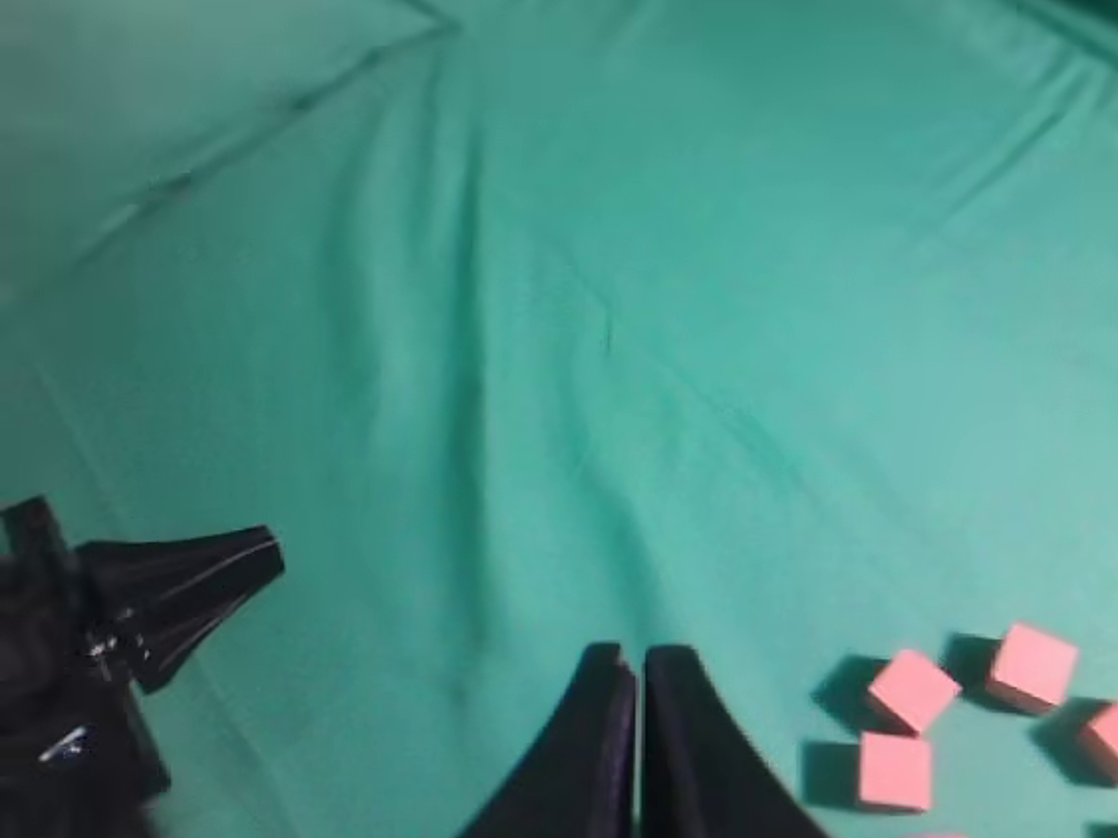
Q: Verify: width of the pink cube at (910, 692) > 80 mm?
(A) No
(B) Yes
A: (A) No
